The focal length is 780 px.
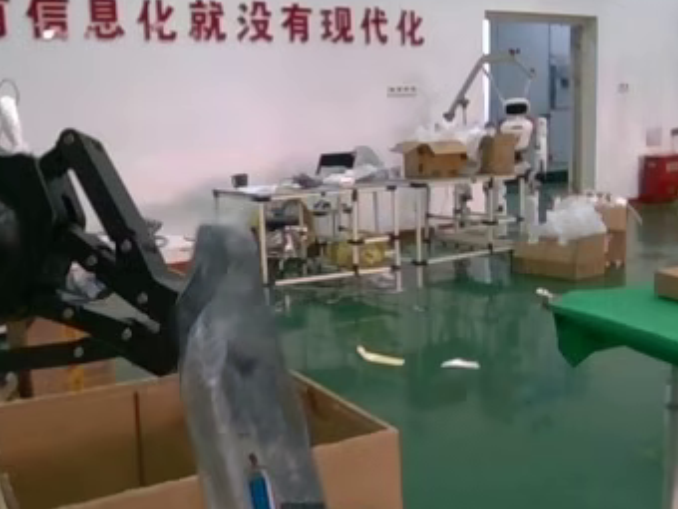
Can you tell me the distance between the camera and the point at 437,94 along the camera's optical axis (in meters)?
6.666

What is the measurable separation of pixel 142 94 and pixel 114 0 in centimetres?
64.6

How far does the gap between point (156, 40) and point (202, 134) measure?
2.382ft

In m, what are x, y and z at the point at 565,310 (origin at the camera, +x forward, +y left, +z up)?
(1.676, -0.461, -0.115)

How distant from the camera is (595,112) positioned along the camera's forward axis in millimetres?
7698

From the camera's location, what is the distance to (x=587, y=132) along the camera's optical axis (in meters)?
7.717

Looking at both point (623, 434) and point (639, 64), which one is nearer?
point (623, 434)

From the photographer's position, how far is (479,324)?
4.244 metres

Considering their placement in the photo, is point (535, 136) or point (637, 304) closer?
point (637, 304)

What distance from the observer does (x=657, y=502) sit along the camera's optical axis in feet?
7.663

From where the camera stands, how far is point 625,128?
7.928 meters

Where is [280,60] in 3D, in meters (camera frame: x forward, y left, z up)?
(5.836, 0.449, 1.451)

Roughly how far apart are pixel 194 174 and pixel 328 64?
1.399m

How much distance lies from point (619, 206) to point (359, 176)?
1.743 m

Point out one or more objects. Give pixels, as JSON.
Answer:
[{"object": "bag", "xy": [242, 382]}]

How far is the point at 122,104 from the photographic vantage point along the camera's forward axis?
5.208 meters

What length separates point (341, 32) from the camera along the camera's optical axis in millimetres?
6100
